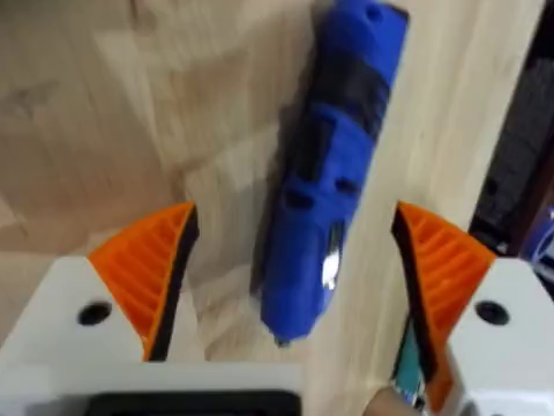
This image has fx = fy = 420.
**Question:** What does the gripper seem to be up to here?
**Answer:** It seems to be reaching down to pick up a tool from the wooden surface.

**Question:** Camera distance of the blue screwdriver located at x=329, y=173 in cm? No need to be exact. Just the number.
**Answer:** 19

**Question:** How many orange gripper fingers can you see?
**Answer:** There are two orange gripper fingers.

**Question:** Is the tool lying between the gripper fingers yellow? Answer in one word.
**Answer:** Blue.

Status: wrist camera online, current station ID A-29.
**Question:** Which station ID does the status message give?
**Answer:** Station A-29.

